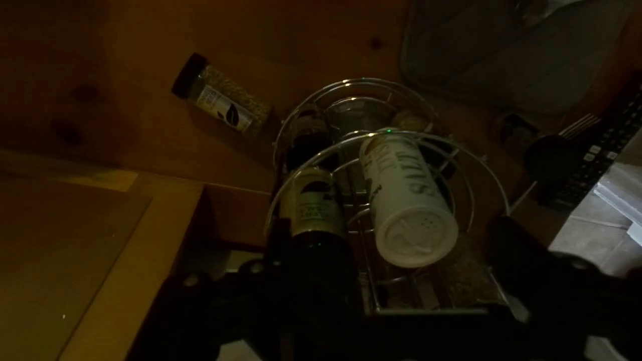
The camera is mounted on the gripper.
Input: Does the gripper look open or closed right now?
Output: The gripper appears to be open, with its dark fingers apart on either side at the bottom of the picture.
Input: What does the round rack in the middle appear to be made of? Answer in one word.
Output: Metal
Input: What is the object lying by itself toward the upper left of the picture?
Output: It is a small spice jar with a dark cap and a label.
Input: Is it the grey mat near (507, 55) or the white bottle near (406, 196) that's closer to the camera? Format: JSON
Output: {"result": "white bottle"}
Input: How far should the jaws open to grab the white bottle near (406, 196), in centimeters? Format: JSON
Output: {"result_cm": 3.8}
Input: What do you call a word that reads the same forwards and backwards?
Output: A word that reads the same in both directions is called a palindrome.
